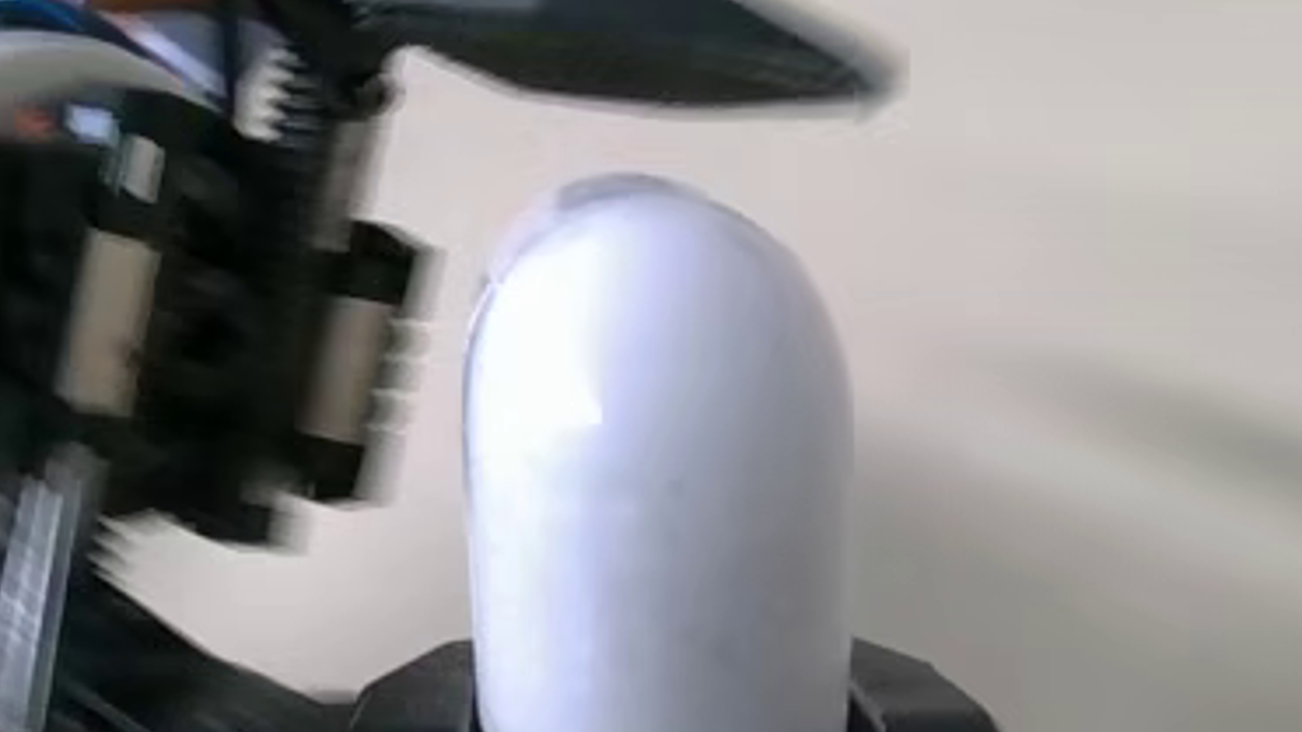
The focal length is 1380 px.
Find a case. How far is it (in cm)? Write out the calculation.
Pixel: (656, 576)
Edges: (474, 630), (848, 630)
Size in the image = 848 - 474 = 374 px
Real size ≈ 2.1 cm
Distance from the camera = focal length · real size / size in the image = 1380 · 2.1 / 374 = 7.7 cm
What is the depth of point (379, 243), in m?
0.174
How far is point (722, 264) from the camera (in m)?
0.075
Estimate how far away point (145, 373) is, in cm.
15.5
